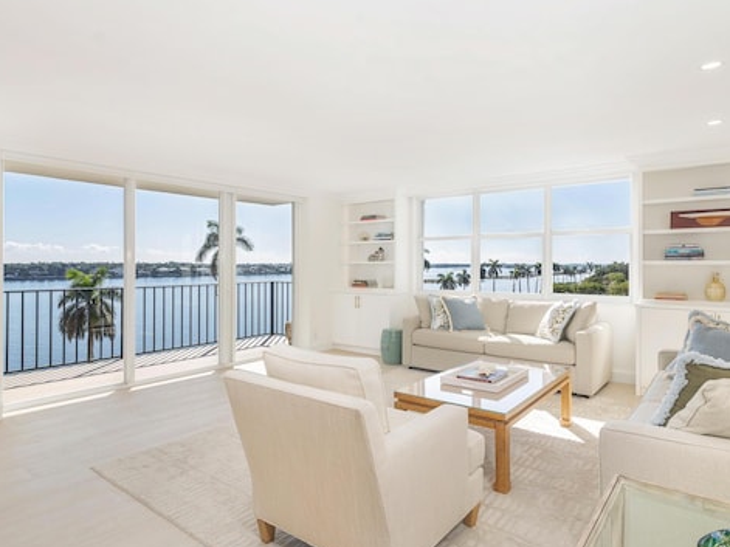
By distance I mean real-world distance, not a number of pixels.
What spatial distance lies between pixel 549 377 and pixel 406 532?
2118mm

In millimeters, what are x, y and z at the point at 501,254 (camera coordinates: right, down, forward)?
(1755, -243, 5975)

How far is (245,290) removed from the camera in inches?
236

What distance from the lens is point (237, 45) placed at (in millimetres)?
2265

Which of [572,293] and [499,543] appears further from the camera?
[572,293]

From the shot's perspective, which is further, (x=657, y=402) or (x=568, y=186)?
(x=568, y=186)

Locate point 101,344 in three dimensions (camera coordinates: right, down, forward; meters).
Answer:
(-2.75, 0.74, 4.87)

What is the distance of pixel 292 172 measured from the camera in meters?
5.29

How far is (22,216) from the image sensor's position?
4168 mm

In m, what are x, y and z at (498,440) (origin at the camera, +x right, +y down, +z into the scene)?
(0.74, 0.93, 2.59)

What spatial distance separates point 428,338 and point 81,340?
372cm

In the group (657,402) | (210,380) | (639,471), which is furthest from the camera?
(210,380)

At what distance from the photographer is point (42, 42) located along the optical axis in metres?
2.21

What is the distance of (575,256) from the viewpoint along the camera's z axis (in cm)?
544

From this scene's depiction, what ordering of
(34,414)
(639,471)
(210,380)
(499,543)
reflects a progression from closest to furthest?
1. (639,471)
2. (499,543)
3. (34,414)
4. (210,380)

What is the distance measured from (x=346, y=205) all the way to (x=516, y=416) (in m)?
4.99

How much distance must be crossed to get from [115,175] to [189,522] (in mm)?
3593

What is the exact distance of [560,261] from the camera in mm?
5557

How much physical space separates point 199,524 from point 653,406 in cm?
238

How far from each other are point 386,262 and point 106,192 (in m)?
3.65

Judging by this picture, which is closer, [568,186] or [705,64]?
[705,64]

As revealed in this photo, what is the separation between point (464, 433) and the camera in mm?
2076

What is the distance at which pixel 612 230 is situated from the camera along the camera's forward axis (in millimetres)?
5153
